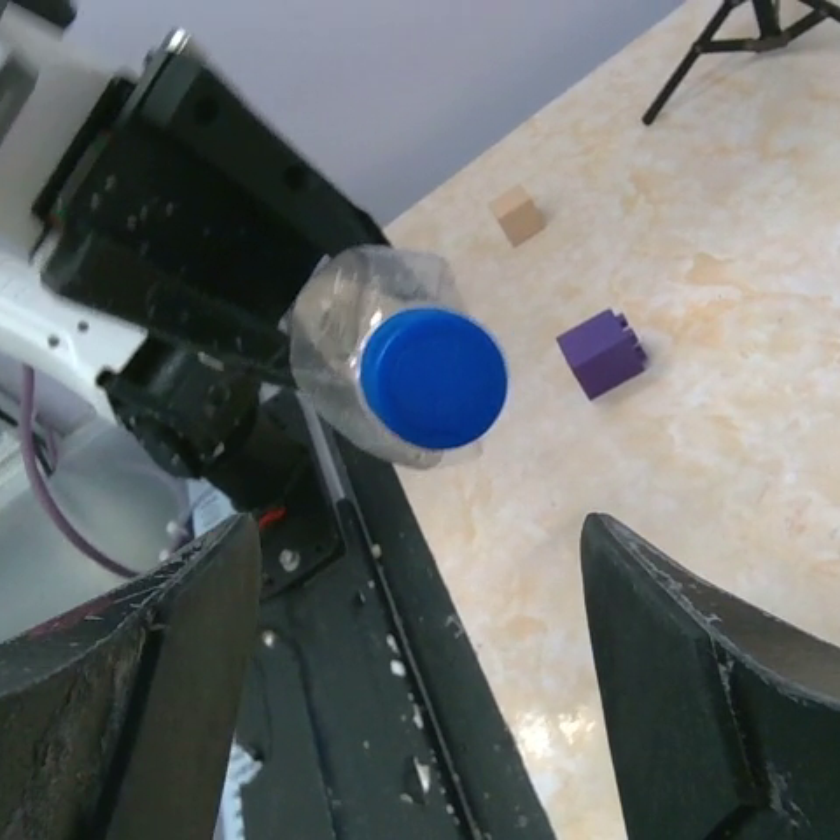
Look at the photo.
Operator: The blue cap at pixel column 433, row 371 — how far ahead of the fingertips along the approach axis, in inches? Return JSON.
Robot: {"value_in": 1.1}
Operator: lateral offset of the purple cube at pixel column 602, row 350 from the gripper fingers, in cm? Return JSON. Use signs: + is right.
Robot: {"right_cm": 9.9}
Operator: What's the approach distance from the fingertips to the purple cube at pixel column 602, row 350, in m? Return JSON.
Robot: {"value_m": 0.238}
